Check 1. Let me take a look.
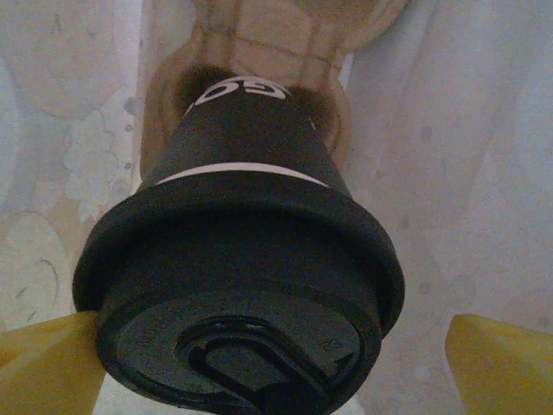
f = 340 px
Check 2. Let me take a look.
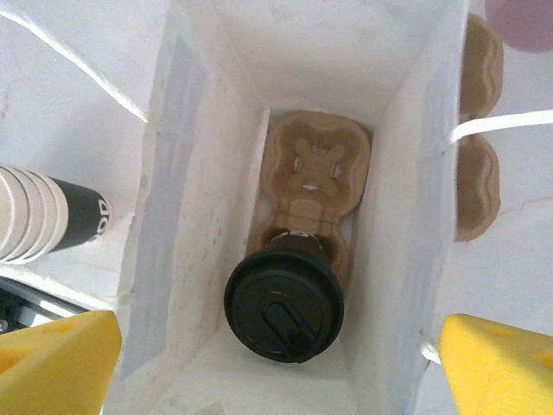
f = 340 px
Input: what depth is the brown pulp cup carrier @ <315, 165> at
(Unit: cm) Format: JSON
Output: {"value_cm": 38.0}
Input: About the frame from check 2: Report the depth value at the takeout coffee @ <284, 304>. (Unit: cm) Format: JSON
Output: {"value_cm": 23.5}
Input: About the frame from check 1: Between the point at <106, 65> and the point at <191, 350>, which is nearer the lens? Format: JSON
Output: {"value": "point at <191, 350>"}
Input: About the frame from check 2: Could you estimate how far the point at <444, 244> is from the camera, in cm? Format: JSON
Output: {"value_cm": 12.2}
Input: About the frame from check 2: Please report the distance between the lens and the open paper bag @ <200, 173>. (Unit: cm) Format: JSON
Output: {"value_cm": 20.2}
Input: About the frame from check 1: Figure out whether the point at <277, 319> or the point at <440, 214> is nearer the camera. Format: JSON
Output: {"value": "point at <277, 319>"}
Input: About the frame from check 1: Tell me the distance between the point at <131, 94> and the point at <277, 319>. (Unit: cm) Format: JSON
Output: {"value_cm": 17.5}
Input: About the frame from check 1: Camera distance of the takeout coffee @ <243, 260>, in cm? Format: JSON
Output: {"value_cm": 6.8}
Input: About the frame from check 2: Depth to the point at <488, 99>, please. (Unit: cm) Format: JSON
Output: {"value_cm": 31.3}
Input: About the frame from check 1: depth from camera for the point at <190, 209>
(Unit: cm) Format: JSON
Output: {"value_cm": 7.3}
